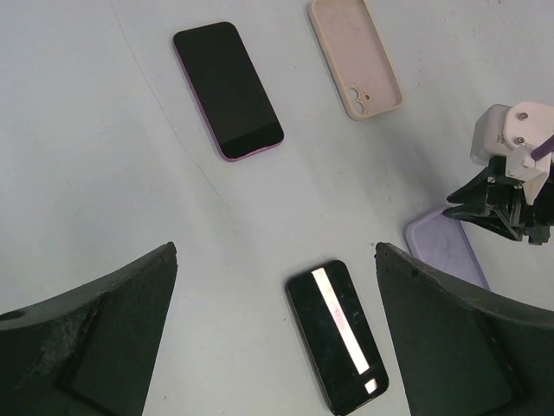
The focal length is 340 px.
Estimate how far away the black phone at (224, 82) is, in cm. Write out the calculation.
Physical size ≈ 14.4 cm
Opposite edges: (199, 26), (257, 152)
Size in pixels = sqrt((257 - 199)^2 + (152 - 26)^2) = 139 px
Depth = focal length * physical size / size in pixels = 340 * 14.4 / 139 = 35.2 cm
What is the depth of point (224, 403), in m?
0.314
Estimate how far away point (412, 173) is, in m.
0.402
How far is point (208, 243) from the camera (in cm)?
32.9
